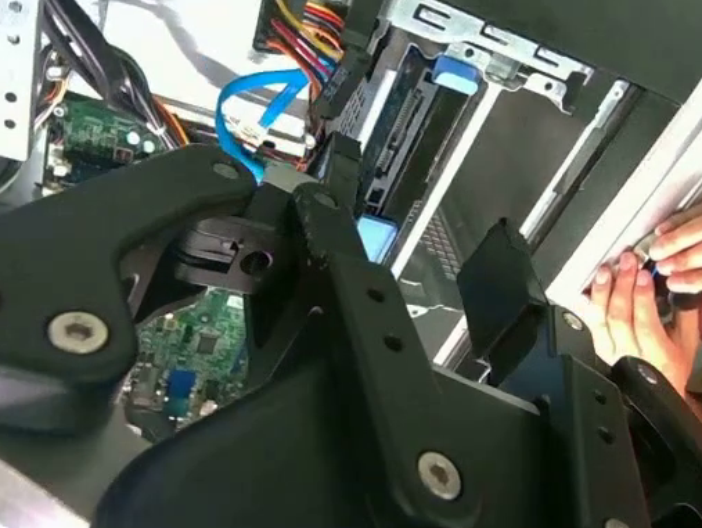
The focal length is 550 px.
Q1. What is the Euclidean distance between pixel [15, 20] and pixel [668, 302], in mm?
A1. 518

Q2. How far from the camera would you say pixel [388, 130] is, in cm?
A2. 22.1

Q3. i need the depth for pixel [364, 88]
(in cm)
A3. 24.0

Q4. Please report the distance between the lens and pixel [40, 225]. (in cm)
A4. 7.8

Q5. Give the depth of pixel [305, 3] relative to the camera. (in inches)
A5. 7.4

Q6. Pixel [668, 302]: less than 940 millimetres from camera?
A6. yes

